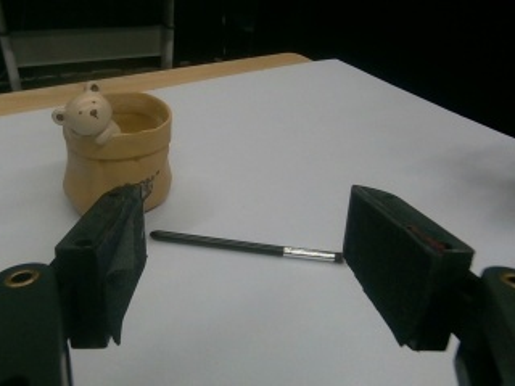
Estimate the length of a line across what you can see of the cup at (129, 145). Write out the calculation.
True span ≈ 7.2 cm
Opposite edges: (67, 150), (170, 143)
Apparent span = √((170 − 67)² + (150 − 143)²) = 103 px
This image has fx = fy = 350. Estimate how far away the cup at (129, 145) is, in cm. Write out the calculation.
Distance = focal length × true span ÷ apparent span = 350 × 7.2 ÷ 103 = 24.5 cm
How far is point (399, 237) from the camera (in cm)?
7.7
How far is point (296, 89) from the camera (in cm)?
53.3
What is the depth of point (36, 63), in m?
1.558
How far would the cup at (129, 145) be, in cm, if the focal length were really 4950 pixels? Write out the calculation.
Distance = focal length × true span ÷ apparent span = 4950 × 7.2 ÷ 103 = 346.0 cm
